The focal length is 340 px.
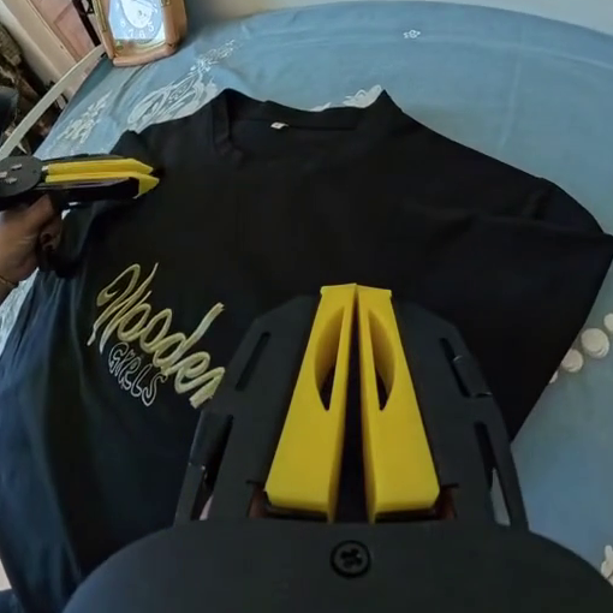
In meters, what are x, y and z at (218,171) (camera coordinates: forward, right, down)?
(0.360, -0.103, -0.152)

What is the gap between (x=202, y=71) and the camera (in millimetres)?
528

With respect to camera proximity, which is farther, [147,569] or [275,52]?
[275,52]

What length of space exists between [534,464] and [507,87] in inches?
14.23

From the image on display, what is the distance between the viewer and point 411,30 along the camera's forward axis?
1.200ft

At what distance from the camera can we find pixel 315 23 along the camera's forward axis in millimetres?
464

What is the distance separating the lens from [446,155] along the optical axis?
25.3 centimetres

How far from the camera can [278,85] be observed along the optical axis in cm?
40.6

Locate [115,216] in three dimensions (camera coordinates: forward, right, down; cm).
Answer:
(40.3, -25.6, -11.5)

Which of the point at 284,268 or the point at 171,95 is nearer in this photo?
the point at 284,268

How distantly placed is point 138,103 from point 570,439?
2.735 ft

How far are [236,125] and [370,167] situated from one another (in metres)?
0.205

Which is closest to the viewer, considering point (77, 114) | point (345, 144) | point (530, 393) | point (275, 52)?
point (530, 393)

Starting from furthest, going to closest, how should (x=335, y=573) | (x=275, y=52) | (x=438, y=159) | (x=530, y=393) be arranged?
(x=275, y=52) > (x=438, y=159) > (x=530, y=393) > (x=335, y=573)

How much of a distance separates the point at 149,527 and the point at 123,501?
0.120 feet

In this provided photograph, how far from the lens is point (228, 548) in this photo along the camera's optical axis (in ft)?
0.157

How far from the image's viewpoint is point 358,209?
0.268 meters

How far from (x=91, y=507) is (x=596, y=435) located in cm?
40.1

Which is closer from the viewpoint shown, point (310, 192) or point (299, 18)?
point (310, 192)

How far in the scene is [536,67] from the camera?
10.54 inches

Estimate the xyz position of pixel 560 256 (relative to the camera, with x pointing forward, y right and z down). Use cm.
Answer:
(18.6, 17.3, -3.4)

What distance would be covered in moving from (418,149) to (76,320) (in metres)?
0.412

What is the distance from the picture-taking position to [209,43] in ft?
1.927
